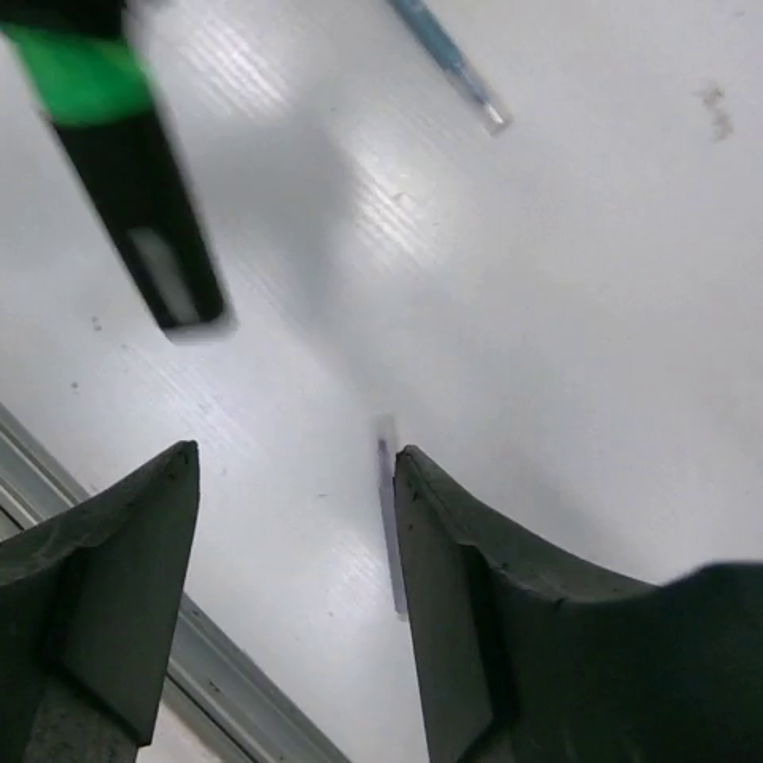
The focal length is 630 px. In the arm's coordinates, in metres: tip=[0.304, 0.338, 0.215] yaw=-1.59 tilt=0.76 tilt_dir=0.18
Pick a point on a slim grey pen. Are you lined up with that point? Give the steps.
Slim grey pen: at (429, 40)
Going straight down, the gripper lands at: (375, 366)
Gap right in the picture ≈ 0.025 m
Gap up in the picture ≈ 0.163 m
Picture right, in the arm's axes = (cos(yaw), sin(yaw)) = (cos(-1.59), sin(-1.59)) = (-0.019, -1.000)
Picture up, in the arm's axes = (-sin(yaw), cos(yaw)) = (1.000, -0.019)
Move = gap right × picture right + gap up × picture up = 0.025 × (-0.019, -1.000) + 0.163 × (1.000, -0.019) = (0.163, -0.028) m
Goal = tip + move = (0.304, 0.338) + (0.163, -0.028) = (0.467, 0.310) m
Length of the move = √(0.163² + (-0.028)²) = 0.165 m
Lined up (within 0.02 m)? 0.165 ≥ 0.02, so no
